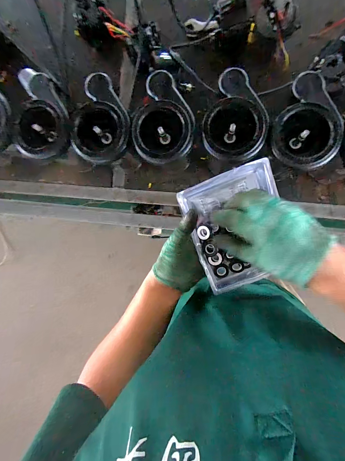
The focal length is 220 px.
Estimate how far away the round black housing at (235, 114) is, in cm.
43.6
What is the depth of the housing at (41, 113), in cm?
48.3
